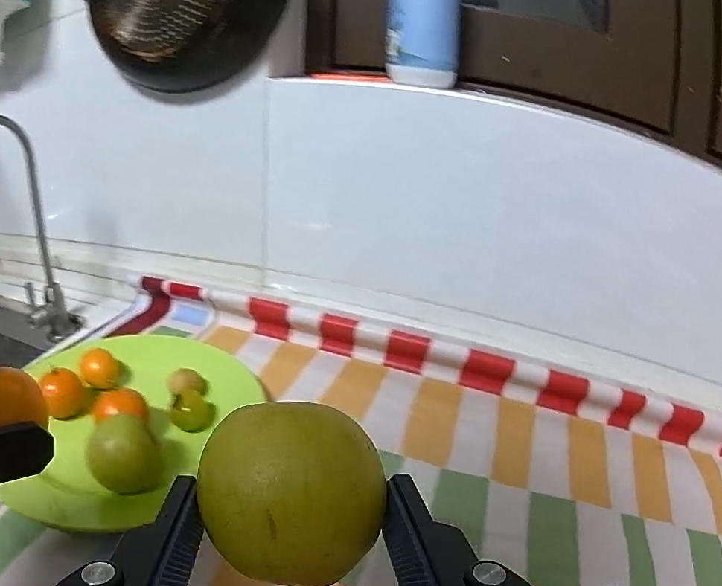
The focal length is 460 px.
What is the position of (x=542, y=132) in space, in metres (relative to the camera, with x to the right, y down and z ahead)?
(0.146, -0.130, 0.331)

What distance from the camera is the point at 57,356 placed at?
1.100 feet

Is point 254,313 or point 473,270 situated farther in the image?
point 254,313

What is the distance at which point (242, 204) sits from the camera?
0.426 m

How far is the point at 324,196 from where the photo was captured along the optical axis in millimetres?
402

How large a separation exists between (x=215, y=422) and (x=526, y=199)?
29.9 centimetres

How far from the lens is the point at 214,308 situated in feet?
1.495

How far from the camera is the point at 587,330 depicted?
0.377m

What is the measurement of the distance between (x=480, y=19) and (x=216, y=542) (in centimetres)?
44.5

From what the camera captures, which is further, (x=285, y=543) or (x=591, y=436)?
(x=591, y=436)

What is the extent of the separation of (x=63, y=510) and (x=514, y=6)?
53.6cm

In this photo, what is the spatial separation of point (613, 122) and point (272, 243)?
35.1 cm

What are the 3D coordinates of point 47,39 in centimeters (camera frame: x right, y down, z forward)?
(-35.6, -33.2, 39.9)

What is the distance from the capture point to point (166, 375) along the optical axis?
355 millimetres

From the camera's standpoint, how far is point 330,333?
16.62 inches

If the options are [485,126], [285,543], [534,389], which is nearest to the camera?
[285,543]

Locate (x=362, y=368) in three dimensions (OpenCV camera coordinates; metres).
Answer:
(0.002, 0.068, 0.410)

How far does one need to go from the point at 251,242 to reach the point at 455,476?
28.6 centimetres

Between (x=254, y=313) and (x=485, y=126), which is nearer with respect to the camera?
(x=485, y=126)

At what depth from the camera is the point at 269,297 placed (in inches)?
17.05

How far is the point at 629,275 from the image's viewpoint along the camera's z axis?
0.348 meters

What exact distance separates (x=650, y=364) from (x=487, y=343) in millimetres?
164

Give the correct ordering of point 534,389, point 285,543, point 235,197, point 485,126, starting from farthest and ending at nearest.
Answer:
point 235,197 → point 534,389 → point 485,126 → point 285,543
